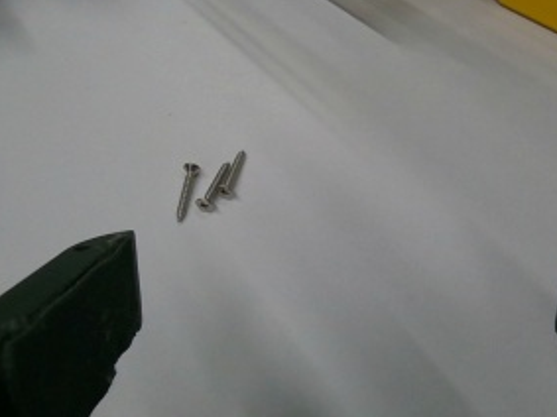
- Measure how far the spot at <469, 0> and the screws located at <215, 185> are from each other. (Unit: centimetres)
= 18.0
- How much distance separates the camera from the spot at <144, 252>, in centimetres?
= 15.9
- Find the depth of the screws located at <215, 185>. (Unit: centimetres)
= 17.1
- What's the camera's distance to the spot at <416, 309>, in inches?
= 5.4
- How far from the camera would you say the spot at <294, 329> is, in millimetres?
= 137
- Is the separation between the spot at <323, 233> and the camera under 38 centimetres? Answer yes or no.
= Yes
